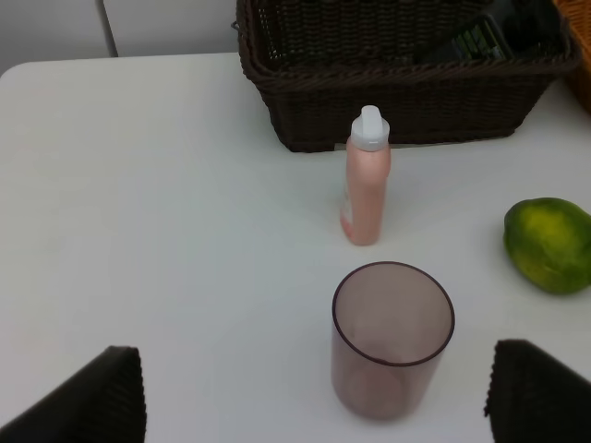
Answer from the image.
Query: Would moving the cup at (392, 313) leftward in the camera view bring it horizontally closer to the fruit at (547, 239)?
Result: no
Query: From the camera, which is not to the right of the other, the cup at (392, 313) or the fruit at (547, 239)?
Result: the cup
